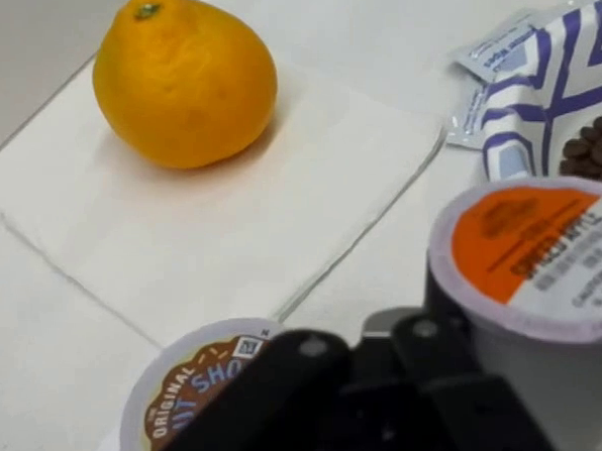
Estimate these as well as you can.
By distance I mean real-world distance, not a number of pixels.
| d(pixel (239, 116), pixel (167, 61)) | 1.3 in. |
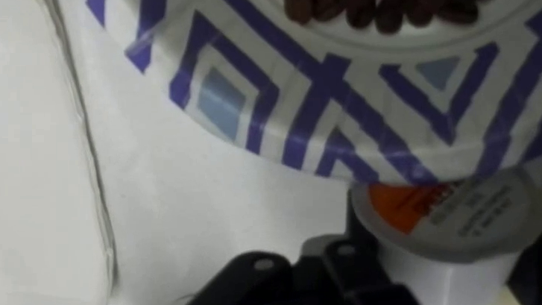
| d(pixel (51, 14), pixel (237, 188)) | 3.0 in. |
